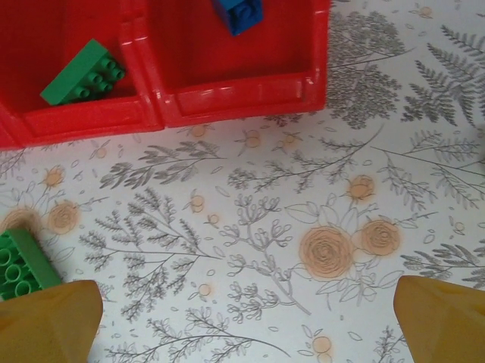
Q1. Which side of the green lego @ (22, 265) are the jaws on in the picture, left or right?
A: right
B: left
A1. A

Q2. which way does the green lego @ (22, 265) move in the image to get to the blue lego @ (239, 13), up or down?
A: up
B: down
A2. A

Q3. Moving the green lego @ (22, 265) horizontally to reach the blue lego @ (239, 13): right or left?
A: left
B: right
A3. B

